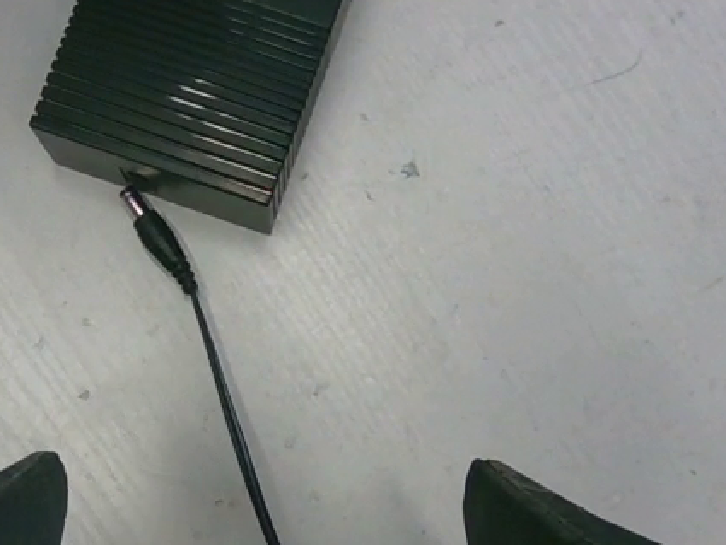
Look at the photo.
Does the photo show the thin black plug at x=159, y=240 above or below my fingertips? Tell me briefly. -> The thin black plug at x=159, y=240 appears above the fingertips in the photo.
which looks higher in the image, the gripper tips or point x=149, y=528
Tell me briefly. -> In the image, the gripper tips appear higher than point x=149, y=528.
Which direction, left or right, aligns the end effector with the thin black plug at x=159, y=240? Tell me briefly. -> Going by the photo, left.
